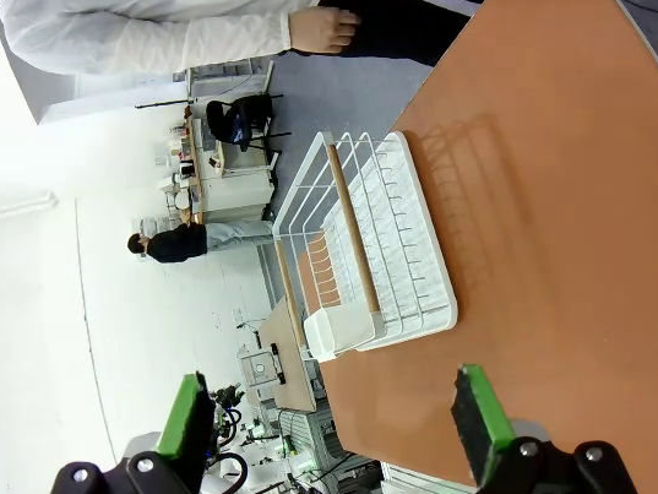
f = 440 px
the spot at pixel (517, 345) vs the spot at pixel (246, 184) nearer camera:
The spot at pixel (517, 345).
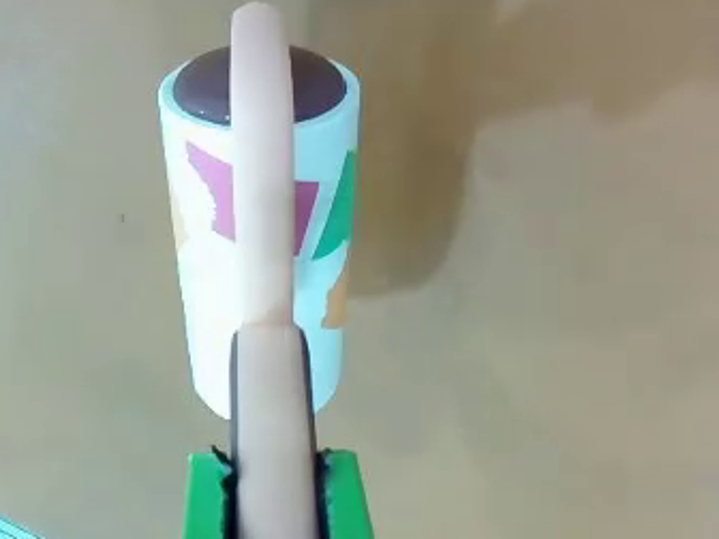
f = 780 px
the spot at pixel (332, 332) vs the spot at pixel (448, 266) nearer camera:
The spot at pixel (332, 332).
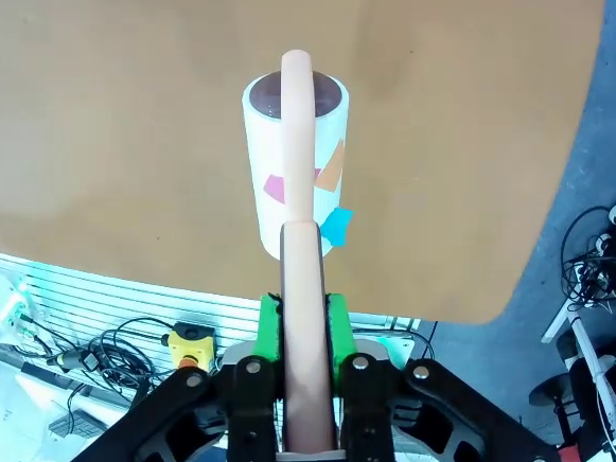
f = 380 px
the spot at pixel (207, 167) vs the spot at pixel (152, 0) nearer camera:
The spot at pixel (152, 0).
